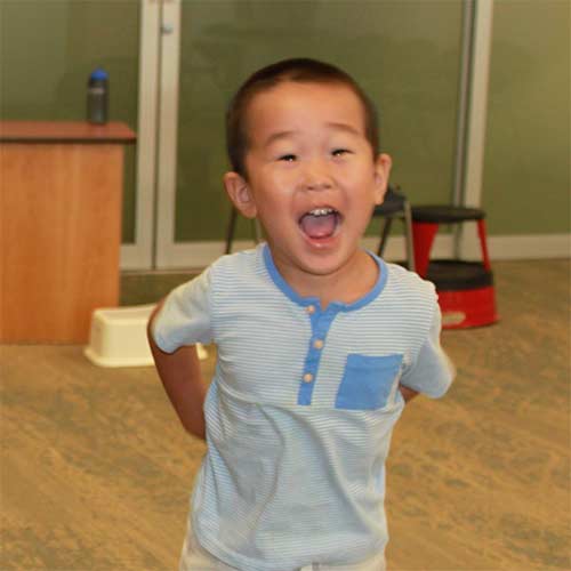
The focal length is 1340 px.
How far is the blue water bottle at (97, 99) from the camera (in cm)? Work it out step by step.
Edges: (97, 68), (97, 124)
Actual size ≈ 20.3 cm
Size in the image = 124 - 68 = 56 px
Distance from the camera = focal length * actual size / size in the image = 1340 * 20.3 / 56 = 485.8 cm
